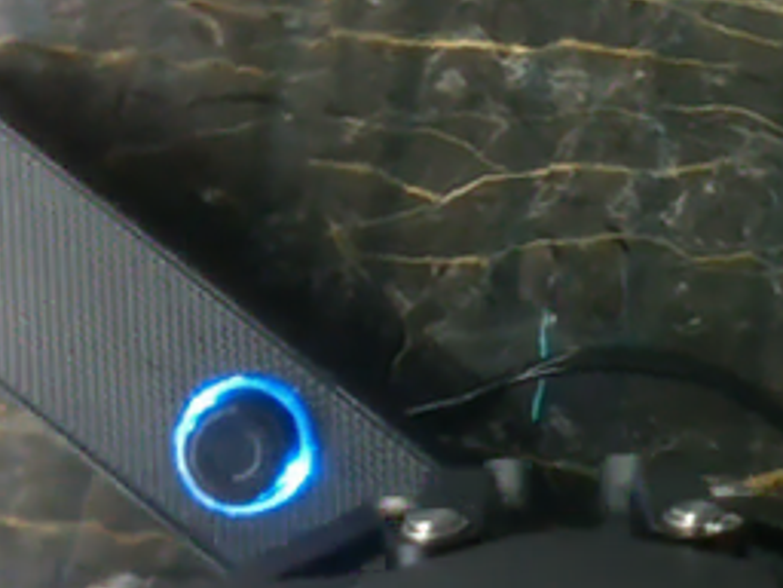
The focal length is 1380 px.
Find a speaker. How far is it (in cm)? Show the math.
Pixel: (197, 408)
Edge pixels: (16, 397), (147, 236)
Span in the image = sqrt((147 - 16)^2 + (397 - 236)^2) = 208 px
Physical span: about 5.4 cm
Depth = focal length * physical span / span in the image = 1380 * 5.4 / 208 = 35.8 cm
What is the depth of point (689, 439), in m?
0.422
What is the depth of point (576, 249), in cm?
42.5
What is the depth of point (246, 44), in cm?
42.9
